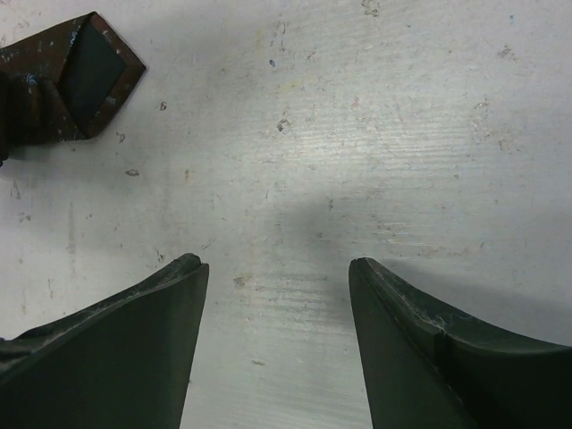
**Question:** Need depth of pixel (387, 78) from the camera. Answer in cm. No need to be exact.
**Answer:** About 17cm

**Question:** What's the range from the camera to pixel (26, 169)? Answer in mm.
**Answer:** About 279mm

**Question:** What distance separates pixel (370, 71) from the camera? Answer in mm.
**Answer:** About 169mm

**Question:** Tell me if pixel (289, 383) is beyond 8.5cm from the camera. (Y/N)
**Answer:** Y

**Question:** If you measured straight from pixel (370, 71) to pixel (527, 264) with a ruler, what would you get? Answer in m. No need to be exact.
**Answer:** About 0.10m

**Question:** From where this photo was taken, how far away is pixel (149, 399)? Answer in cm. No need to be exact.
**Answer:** About 9cm

